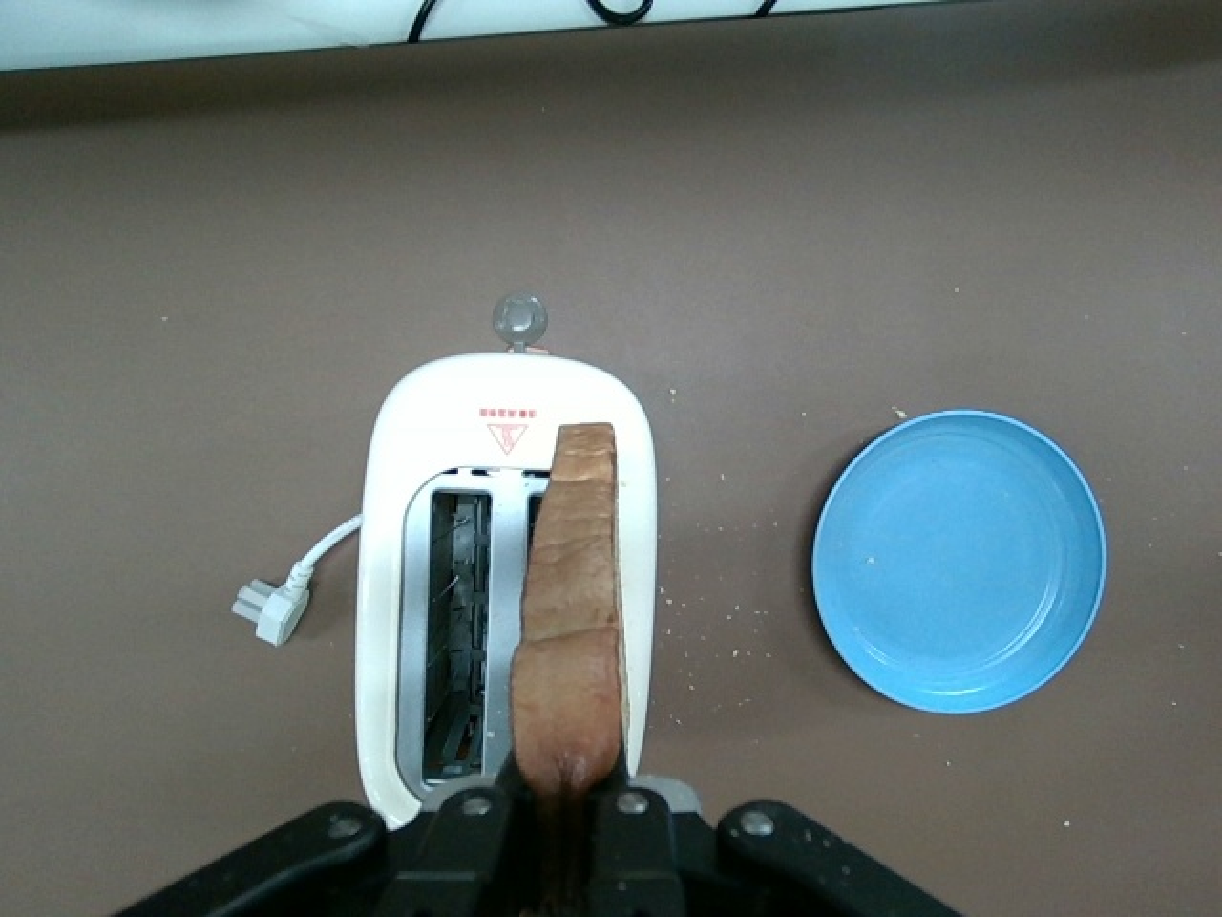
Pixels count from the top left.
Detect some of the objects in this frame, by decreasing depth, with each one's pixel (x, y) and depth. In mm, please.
- blue plate: [959, 560]; 496 mm
- white toaster: [463, 447]; 312 mm

